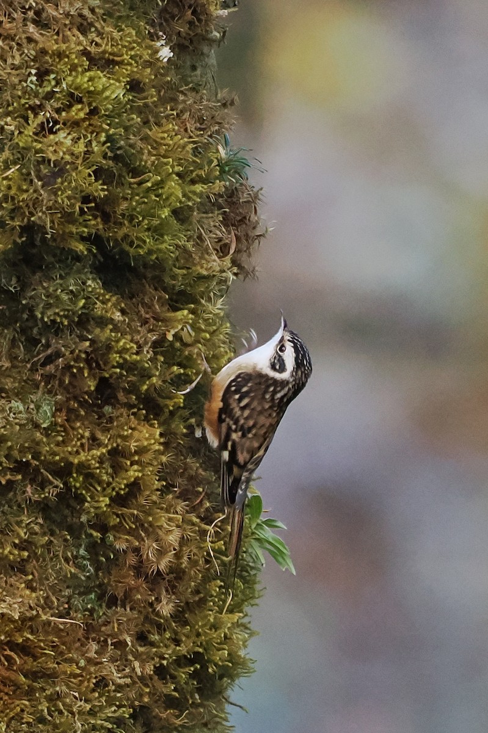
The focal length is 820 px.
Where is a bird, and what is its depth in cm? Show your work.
Location: (252, 417)
Edge pixels: (234, 578), (283, 318)
Span in the image = √((283 − 234)² + (578 − 318)²) = 265 px
Physical span ≈ 12.3 cm
Depth = focal length × physical span / span in the image = 820 × 12.3 / 265 = 38.1 cm
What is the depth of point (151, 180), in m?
0.335
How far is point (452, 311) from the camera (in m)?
0.499
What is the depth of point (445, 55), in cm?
49.1
